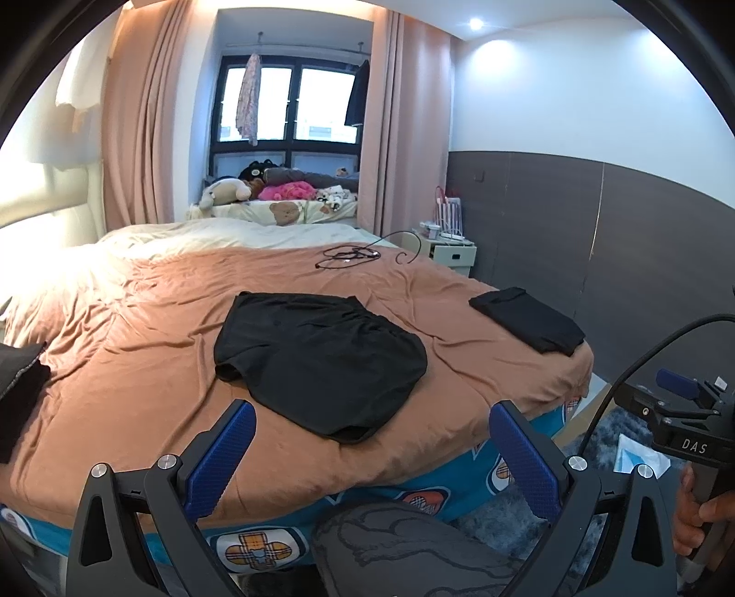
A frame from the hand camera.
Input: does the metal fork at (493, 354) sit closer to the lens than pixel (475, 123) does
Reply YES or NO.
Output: I can't spot any metal fork.
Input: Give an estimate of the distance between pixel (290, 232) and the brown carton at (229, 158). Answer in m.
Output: I can't find the brown carton in this picture.
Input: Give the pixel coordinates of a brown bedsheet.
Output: (138, 368)
